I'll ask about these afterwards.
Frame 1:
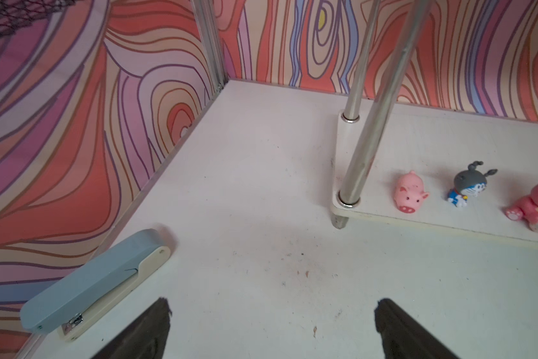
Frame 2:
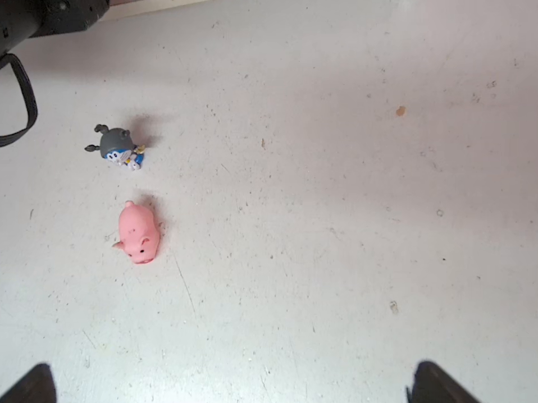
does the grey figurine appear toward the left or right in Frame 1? Right
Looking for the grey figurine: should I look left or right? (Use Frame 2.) Left
